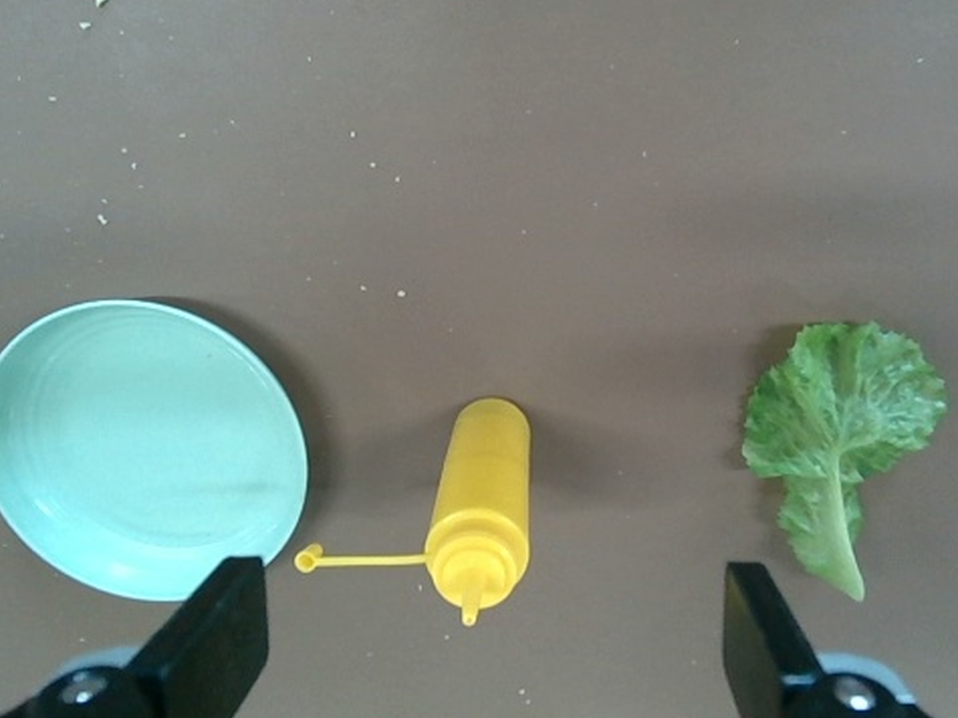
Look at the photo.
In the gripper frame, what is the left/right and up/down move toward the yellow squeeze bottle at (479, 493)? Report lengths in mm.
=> 23 mm to the left / 57 mm down
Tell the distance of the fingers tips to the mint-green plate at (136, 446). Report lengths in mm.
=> 408 mm
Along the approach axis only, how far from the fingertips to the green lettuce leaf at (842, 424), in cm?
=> 29.1 cm
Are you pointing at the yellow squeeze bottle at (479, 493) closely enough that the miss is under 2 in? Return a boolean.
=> False
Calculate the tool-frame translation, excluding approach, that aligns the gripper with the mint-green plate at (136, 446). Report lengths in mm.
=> 247 mm to the left / 71 mm down
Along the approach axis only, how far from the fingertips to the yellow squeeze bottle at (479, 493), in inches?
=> 7.9 in
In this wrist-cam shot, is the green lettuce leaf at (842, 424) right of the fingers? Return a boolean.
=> True
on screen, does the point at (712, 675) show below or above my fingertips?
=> Below
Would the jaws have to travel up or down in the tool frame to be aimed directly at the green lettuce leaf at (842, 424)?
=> Down
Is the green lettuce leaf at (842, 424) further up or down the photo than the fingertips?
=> Up
